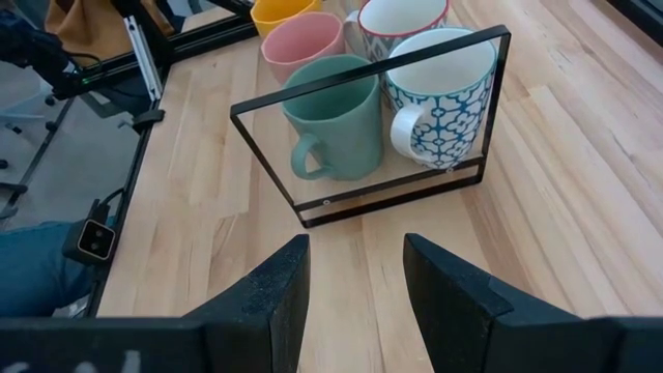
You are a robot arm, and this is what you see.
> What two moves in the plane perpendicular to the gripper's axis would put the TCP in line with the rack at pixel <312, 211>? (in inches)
Move 1.1 in left and 4.1 in down.
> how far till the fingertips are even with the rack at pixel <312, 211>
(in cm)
Roughly 25.6 cm.
